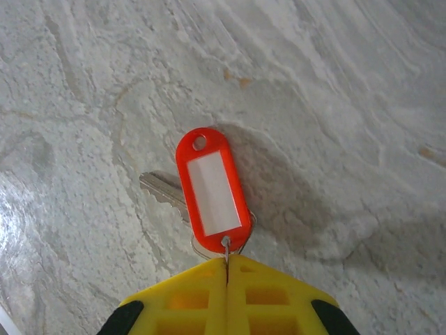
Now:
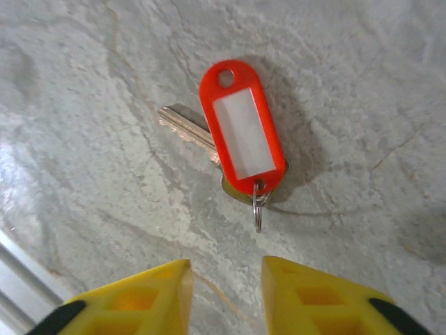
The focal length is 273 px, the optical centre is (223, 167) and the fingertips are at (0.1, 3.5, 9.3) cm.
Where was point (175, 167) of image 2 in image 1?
[163, 247]
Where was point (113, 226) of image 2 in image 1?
[102, 301]
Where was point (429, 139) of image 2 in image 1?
[395, 234]
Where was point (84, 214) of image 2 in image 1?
[76, 287]
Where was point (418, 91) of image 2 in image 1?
[378, 190]
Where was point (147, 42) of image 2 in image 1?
[146, 137]
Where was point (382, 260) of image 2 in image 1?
out of view
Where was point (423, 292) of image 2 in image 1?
out of view
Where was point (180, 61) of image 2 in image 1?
[173, 154]
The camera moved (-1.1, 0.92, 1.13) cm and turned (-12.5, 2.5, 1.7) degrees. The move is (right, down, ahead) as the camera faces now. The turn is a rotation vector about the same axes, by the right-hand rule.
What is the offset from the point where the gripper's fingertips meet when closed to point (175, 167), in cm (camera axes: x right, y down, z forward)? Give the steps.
Same point in image 1: (163, 247)
Lens distortion: small
Without the rotation = (163, 247) rotated by (12.5, -2.5, -1.7) degrees = (154, 188)
Shift in x = 154 - 175 = -21 px
Pixels from centre = 154 - 223 = -69 px
Depth = (focal length * move right - pixels from centre * move ahead) / shift = (273 * (-1.1) - (-69) * 1.13) / (-21) = (-300.3 - (-77.97)) / (-21) = -222.33 / (-21) = 10.6 cm
Right of the camera = (x - centre x) * depth / focal length = (175 - 223) * 10.6 / 273 = -1.9 cm
Down from the camera = (y - centre y) * depth / focal length = (167 - 167) * 10.6 / 273 = 0.0 cm
From the fingertips = (right, down, depth) - fingertips = (-1.9, 0.0, 10.6) - (0.1, 3.5, 9.3) = (-2.0, -3.5, 1.3) cm
Between the fingers? no
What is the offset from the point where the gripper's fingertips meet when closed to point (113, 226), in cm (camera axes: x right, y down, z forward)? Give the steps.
Same point in image 1: (102, 301)
Lens distortion: small, but the shift is too small to rely on once the turn is undone
Depth by eye: about 12.5 cm
Right of the camera = (x - centre x) * depth / focal length = (113 - 223) * 12.5 / 273 = -5.0 cm
Down from the camera = (y - centre y) * depth / focal length = (226 - 167) * 12.5 / 273 = 2.7 cm
From the fingertips = (right, down, depth) - fingertips = (-5.0, 2.7, 12.5) - (0.1, 3.5, 9.3) = (-5.1, -0.8, 3.2) cm
Between the fingers? no
